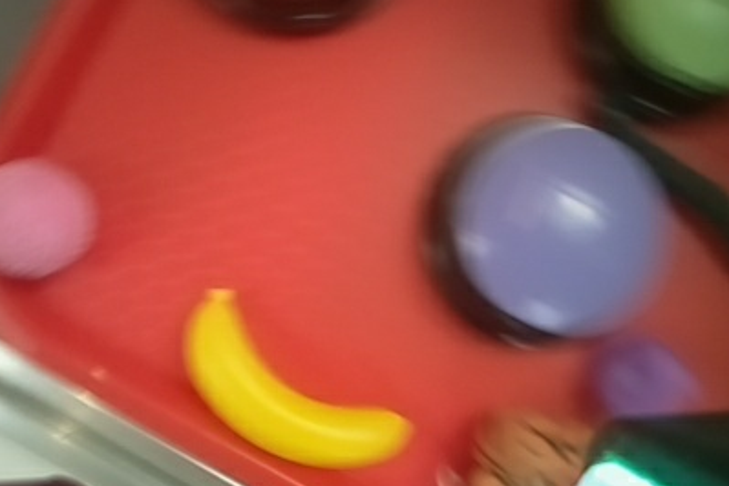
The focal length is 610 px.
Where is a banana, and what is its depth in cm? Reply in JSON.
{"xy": [304, 430], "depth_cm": 22.6}
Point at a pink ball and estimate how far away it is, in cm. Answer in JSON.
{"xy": [28, 220], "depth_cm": 21.0}
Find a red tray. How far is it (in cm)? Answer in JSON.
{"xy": [256, 163], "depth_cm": 24.5}
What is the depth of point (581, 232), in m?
0.228
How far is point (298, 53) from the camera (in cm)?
24.7
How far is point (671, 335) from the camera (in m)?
0.260
